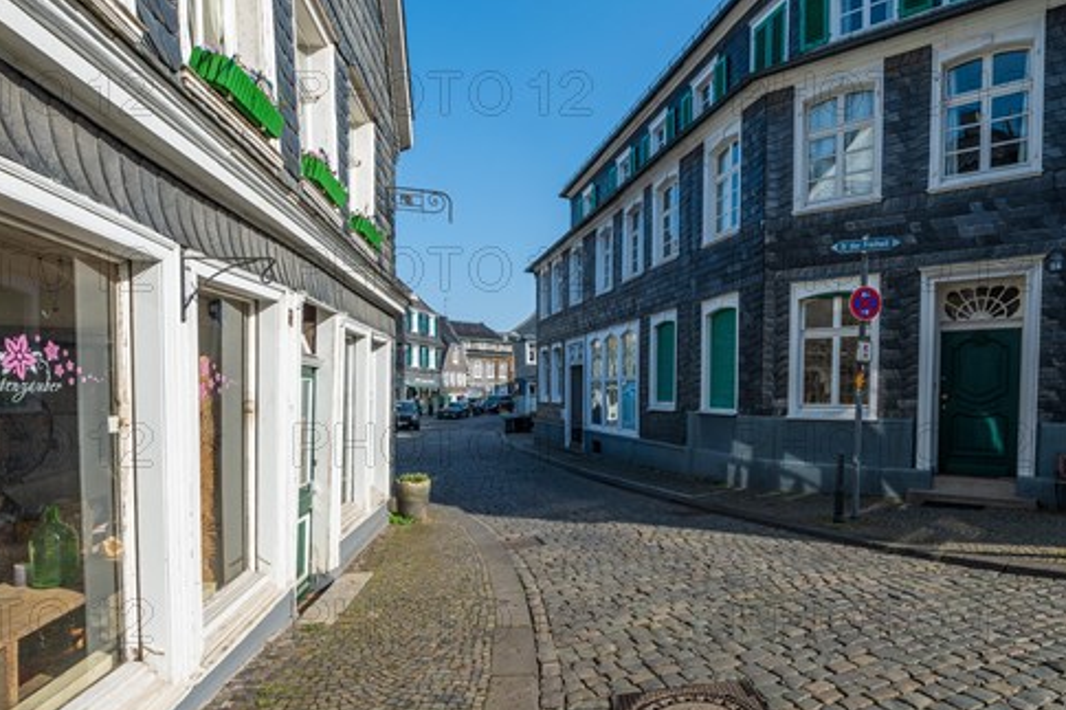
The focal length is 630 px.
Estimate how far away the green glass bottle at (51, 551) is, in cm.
306.1
